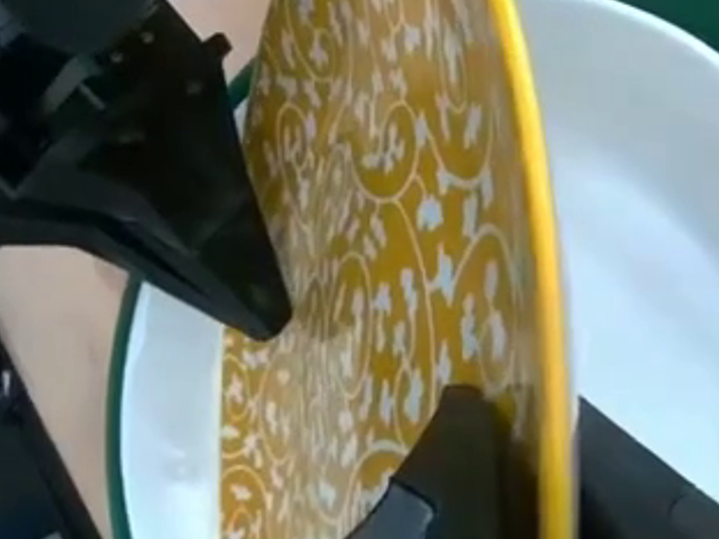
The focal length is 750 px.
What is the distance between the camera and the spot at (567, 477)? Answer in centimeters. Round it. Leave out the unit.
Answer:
7
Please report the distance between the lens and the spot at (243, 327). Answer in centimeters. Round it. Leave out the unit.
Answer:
22
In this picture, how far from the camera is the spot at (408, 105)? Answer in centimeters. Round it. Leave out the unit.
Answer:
14
